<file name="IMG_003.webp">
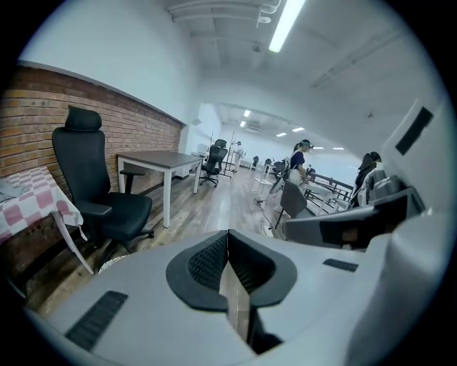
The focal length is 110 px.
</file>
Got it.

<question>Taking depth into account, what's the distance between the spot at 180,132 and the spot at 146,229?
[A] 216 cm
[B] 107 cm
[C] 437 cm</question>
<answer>[A] 216 cm</answer>
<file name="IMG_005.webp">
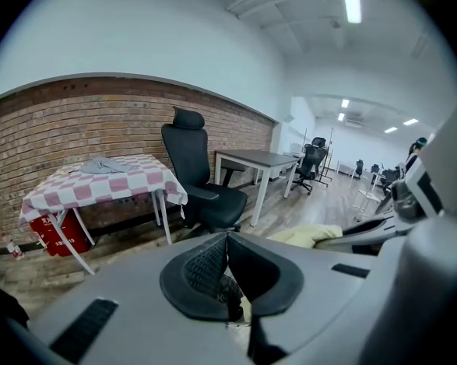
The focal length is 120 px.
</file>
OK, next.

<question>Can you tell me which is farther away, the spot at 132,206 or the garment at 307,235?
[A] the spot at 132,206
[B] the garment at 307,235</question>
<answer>[A] the spot at 132,206</answer>
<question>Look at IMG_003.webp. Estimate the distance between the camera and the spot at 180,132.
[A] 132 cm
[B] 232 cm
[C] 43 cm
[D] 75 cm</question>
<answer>[B] 232 cm</answer>
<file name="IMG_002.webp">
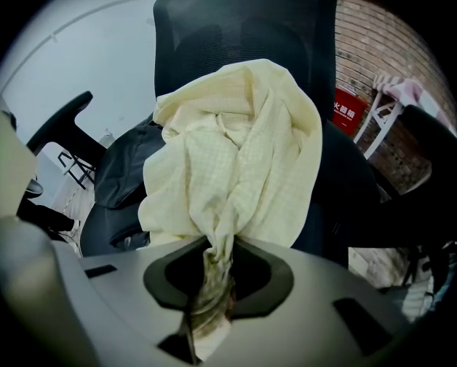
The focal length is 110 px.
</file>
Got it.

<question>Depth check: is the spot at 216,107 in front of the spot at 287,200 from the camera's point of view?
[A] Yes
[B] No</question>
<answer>[B] No</answer>
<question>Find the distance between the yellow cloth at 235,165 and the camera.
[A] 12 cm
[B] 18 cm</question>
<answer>[A] 12 cm</answer>
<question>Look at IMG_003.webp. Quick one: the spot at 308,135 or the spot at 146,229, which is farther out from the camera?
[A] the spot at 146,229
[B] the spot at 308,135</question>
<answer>[B] the spot at 308,135</answer>
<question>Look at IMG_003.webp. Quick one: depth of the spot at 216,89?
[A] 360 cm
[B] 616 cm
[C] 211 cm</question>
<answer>[C] 211 cm</answer>
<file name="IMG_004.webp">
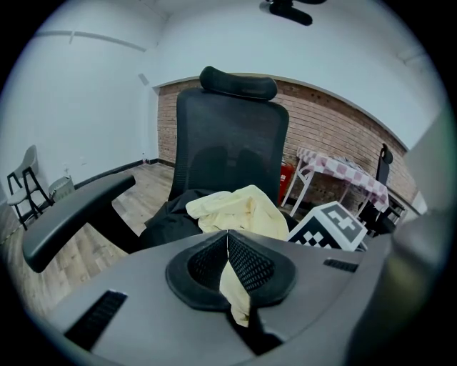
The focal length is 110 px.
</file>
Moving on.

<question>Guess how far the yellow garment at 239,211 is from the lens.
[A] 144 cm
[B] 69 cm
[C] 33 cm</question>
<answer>[C] 33 cm</answer>
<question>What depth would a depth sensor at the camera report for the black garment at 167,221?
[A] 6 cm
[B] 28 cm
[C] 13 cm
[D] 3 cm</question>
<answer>[B] 28 cm</answer>
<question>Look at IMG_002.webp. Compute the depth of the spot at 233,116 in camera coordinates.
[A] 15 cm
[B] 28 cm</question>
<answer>[A] 15 cm</answer>
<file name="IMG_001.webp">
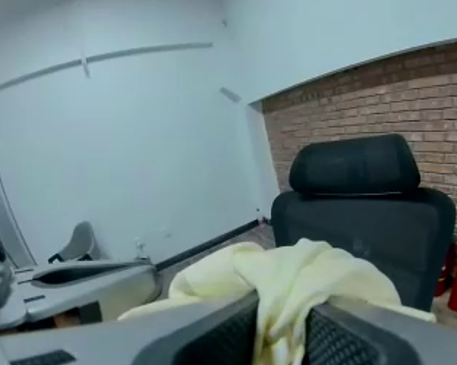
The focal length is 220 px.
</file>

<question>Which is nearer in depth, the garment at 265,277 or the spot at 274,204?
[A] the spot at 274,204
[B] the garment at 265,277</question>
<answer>[B] the garment at 265,277</answer>
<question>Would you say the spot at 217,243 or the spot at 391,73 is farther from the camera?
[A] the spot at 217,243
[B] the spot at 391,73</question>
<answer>[A] the spot at 217,243</answer>
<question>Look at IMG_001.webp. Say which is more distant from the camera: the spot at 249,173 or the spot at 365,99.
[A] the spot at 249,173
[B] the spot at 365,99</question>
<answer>[A] the spot at 249,173</answer>
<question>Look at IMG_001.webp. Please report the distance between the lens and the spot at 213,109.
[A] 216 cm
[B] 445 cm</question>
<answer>[A] 216 cm</answer>
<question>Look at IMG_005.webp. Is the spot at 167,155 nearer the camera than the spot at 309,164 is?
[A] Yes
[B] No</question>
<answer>[A] Yes</answer>
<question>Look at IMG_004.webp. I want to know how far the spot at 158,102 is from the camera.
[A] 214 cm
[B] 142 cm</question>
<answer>[B] 142 cm</answer>
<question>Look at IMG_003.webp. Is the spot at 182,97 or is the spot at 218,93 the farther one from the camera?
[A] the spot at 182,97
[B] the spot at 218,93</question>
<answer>[B] the spot at 218,93</answer>
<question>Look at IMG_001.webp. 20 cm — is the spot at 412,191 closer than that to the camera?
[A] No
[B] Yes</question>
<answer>[A] No</answer>
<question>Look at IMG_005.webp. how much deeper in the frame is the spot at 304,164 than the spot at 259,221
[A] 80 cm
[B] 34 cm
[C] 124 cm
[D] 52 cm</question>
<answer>[A] 80 cm</answer>
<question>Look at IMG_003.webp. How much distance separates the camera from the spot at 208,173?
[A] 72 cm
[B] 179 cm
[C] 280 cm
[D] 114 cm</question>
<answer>[C] 280 cm</answer>
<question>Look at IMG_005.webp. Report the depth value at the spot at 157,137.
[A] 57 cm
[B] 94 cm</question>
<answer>[B] 94 cm</answer>
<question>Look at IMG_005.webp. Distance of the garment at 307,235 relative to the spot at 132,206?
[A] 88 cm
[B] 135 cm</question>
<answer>[B] 135 cm</answer>
